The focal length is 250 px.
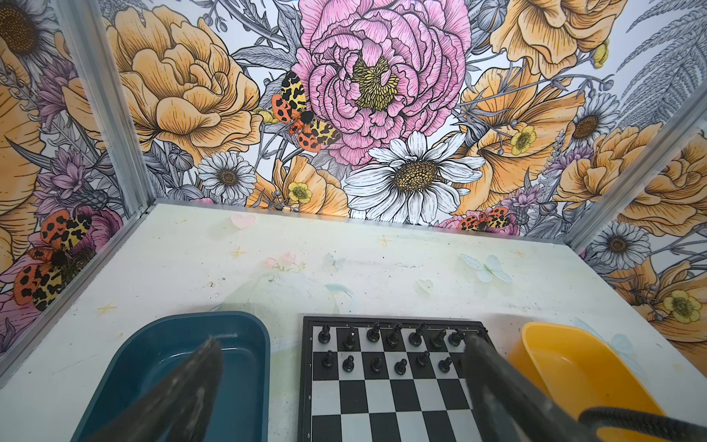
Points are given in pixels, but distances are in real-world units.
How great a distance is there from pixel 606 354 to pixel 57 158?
925mm

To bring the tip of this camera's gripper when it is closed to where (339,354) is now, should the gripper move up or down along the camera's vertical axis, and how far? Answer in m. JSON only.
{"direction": "down", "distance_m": 0.142}

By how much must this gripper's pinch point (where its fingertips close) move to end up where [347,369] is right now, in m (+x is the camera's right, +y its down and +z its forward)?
(0.005, 0.151, 0.248)

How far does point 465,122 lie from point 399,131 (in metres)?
0.15

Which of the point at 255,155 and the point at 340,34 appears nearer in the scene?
the point at 340,34

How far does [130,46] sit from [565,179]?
39.52 inches

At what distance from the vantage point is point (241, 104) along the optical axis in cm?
50.0

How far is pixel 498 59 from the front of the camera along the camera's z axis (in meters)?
0.48

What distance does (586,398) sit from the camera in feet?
1.29

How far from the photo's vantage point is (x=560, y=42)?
47.6cm

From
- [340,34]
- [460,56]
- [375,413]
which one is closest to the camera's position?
[375,413]

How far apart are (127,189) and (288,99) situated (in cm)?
39.9

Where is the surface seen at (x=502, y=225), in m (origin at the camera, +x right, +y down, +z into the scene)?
(0.468, 0.036, 0.736)

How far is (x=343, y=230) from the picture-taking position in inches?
23.99

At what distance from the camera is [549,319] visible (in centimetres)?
51.0

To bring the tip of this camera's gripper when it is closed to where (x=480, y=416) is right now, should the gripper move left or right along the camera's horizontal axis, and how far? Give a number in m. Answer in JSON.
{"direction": "right", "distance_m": 0.048}

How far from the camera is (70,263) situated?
1.430 ft

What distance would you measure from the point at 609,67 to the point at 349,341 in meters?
0.72

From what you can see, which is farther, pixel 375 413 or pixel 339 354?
pixel 339 354

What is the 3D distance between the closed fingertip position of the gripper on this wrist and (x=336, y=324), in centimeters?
32.3

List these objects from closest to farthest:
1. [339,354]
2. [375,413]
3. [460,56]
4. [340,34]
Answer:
[375,413] → [339,354] → [340,34] → [460,56]

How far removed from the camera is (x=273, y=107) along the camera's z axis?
0.51 m

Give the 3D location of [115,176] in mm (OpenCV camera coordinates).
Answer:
(-477, -70, 518)

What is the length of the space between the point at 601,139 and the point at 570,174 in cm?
9.0

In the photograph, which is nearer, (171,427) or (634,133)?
(171,427)

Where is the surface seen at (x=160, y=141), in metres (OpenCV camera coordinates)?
(-0.395, -0.142, 0.534)

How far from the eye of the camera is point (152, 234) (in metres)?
0.49
